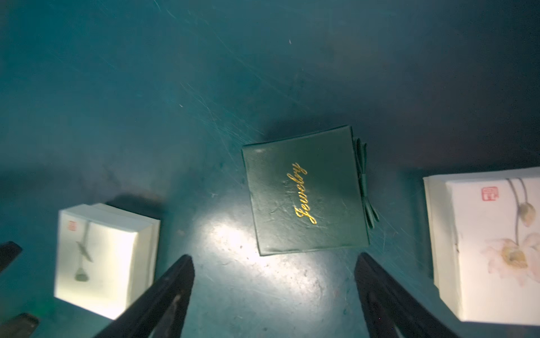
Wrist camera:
[request] need distance the spot at (202,271) to the spot at (298,151)
Answer in inches.
[reply] 6.4
[request] need distance the spot at (336,77) to the spot at (229,86)
Answer in inches.
[reply] 4.0
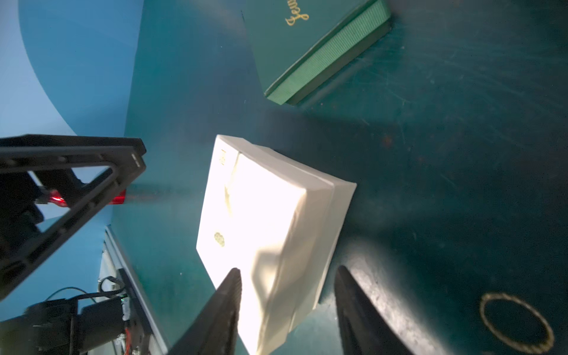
[request] need distance the spot at (371,255) to the spot at (226,17)
Answer in inches.
[reply] 11.4
[request] need distance the spot at (250,194) to the spot at (425,211)
Answer in inches.
[reply] 3.7
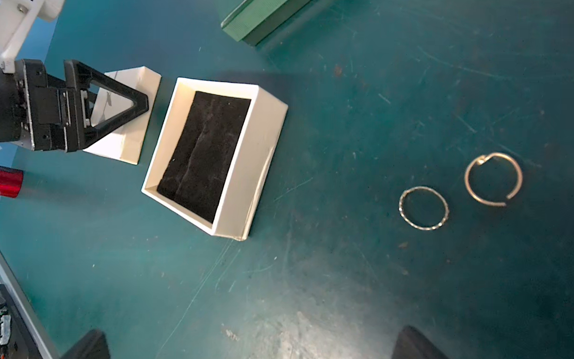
[request] need distance the spot at (510,131) to the spot at (349,26)
Answer in inches.
[reply] 4.0
[request] need distance the spot at (420,274) to the spot at (349,207)
Answer in inches.
[reply] 1.7
